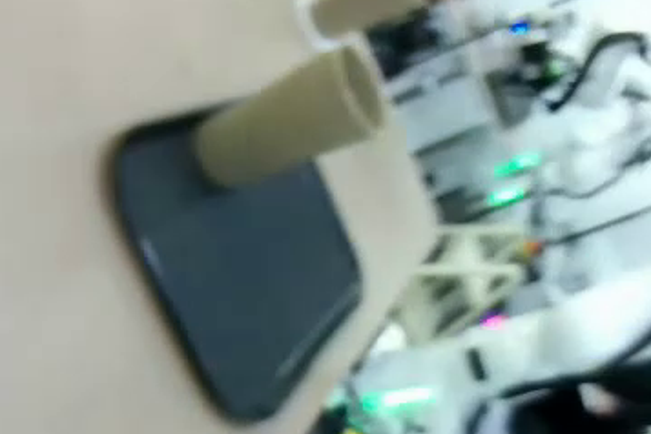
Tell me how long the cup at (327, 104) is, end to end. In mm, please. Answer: 180 millimetres
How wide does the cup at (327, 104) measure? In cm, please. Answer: 7.3 centimetres
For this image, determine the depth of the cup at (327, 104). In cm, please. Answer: 51.7 centimetres
